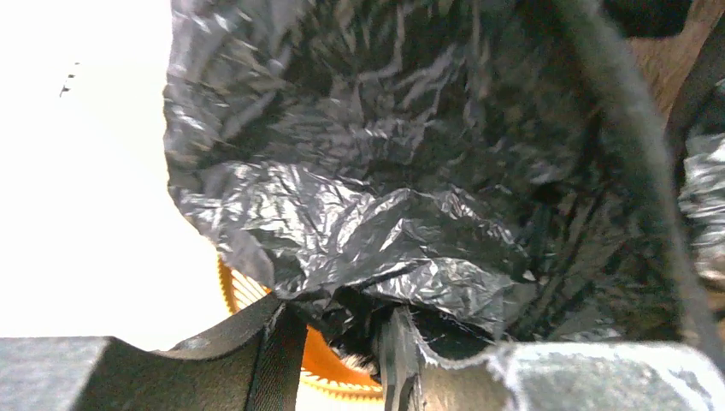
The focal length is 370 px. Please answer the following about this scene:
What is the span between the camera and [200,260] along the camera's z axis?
18.85 inches

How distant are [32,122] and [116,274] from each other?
0.979ft

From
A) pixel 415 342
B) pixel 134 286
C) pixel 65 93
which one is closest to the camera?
pixel 415 342

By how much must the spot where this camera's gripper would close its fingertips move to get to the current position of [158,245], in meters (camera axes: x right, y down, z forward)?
(-0.269, 0.024, 0.334)

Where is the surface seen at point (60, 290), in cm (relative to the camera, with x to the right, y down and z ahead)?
(-37.7, 10.0, 44.4)

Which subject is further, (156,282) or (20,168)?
(20,168)

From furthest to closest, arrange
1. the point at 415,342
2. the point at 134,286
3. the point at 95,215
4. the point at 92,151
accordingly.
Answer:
the point at 92,151 > the point at 95,215 > the point at 134,286 > the point at 415,342

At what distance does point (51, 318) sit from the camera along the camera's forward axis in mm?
429

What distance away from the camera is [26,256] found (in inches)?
18.03

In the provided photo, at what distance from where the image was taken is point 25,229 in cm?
47.4

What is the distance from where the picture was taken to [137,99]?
22.98 inches

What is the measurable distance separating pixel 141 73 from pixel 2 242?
0.319 meters

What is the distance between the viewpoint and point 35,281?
44.6 centimetres

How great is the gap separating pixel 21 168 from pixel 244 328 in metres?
0.638

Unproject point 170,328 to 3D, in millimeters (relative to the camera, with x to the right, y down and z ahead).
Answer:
(-238, 144, 439)

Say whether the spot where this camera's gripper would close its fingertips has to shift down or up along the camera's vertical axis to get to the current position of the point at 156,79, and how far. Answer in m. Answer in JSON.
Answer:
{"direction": "up", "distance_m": 0.240}

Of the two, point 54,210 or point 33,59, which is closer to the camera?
point 54,210

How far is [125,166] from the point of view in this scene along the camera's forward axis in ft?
1.734

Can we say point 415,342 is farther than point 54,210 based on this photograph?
No

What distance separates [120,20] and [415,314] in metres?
0.690

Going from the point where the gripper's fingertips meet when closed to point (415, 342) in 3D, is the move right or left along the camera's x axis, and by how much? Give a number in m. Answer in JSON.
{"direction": "right", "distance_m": 0.018}

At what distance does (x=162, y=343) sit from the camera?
430mm

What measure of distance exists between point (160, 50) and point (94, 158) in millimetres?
216

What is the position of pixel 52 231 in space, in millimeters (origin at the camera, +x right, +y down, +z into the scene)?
(-413, 30, 475)

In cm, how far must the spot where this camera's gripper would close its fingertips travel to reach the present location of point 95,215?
49.7

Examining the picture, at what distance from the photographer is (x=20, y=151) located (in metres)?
0.524

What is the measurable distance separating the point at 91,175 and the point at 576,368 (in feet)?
2.097
